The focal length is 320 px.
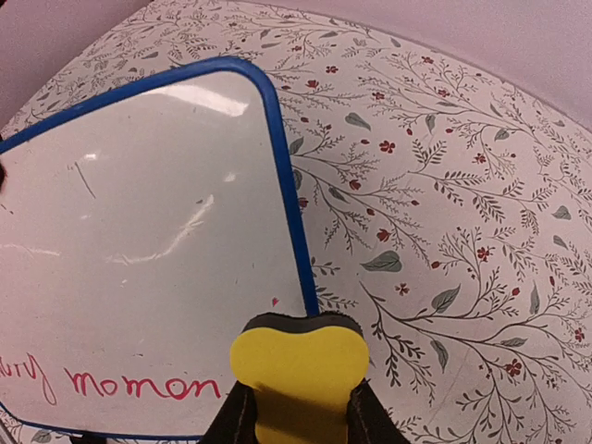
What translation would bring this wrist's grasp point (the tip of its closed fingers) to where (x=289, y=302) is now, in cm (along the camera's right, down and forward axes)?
(-0.5, -1.5, 4.7)

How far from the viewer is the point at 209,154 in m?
0.116

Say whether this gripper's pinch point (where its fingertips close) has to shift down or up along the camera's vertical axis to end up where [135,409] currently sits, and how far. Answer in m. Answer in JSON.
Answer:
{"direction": "down", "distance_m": 0.068}

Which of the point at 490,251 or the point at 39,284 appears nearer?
the point at 39,284

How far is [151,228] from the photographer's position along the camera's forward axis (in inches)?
4.88

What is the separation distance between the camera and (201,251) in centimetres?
13.0

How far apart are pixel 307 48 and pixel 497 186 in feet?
1.002

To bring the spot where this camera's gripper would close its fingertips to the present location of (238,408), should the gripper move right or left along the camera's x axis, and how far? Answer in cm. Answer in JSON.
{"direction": "left", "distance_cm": 1.8}

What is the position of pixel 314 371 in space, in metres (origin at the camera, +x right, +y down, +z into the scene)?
(0.004, 0.040, 0.078)

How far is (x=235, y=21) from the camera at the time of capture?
17.76 inches

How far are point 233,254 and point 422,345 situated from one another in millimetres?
173

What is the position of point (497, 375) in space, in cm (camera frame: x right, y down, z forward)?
(16.3, 12.6, 20.1)

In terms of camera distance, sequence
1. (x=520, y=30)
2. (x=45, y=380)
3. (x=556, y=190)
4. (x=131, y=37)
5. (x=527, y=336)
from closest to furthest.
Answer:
1. (x=45, y=380)
2. (x=527, y=336)
3. (x=556, y=190)
4. (x=520, y=30)
5. (x=131, y=37)

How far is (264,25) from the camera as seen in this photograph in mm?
438

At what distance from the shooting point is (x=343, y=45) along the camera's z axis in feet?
1.313

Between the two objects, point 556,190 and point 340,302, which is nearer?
point 340,302

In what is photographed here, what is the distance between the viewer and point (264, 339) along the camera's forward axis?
0.263 feet

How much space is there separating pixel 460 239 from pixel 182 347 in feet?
0.783

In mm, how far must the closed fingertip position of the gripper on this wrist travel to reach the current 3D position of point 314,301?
51

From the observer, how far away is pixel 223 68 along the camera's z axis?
0.106 m

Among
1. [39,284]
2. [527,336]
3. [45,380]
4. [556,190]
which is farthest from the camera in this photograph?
[556,190]

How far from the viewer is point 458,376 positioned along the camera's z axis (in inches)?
8.05

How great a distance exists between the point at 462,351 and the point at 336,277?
0.398 ft

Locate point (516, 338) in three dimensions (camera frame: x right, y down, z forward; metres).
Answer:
(0.188, 0.101, 0.213)

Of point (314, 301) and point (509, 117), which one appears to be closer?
point (314, 301)

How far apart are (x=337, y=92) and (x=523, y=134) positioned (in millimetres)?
243

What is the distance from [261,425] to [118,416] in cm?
15.3
